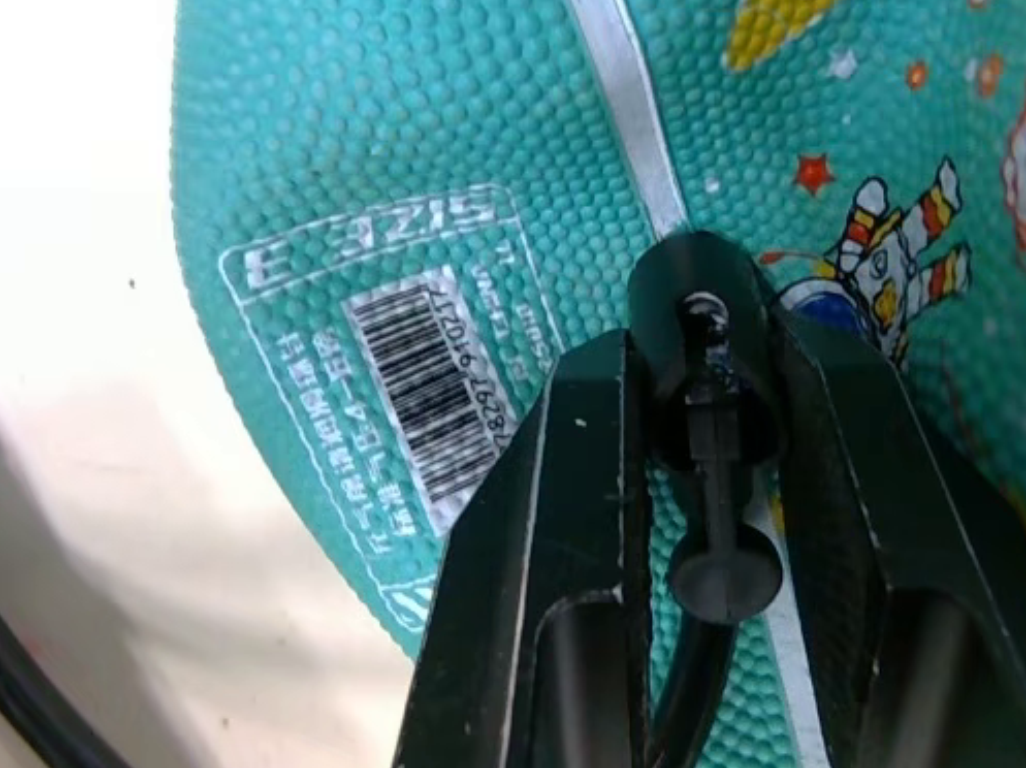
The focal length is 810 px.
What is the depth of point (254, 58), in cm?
8.5
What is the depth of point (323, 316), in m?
0.09
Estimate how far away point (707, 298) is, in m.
0.09
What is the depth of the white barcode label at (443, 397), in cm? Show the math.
Actual span ≈ 1.3 cm
Endpoints: (391, 418), (496, 376)
Apparent span = sqrt((496 - 391)^2 + (418 - 376)^2) = 113 px
Depth = focal length * actual span / apparent span = 810 * 1.3 / 113 = 9.3 cm
